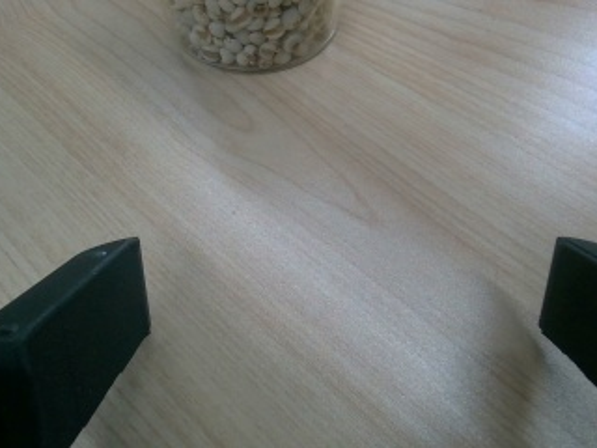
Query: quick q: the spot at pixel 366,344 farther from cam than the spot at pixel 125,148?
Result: nope
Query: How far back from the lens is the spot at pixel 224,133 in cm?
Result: 14.7 centimetres
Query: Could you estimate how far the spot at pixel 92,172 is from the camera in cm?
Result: 13.9 centimetres
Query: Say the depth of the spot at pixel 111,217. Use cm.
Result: 13.1 centimetres
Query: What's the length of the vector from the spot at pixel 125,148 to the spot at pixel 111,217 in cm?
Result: 2.8 centimetres
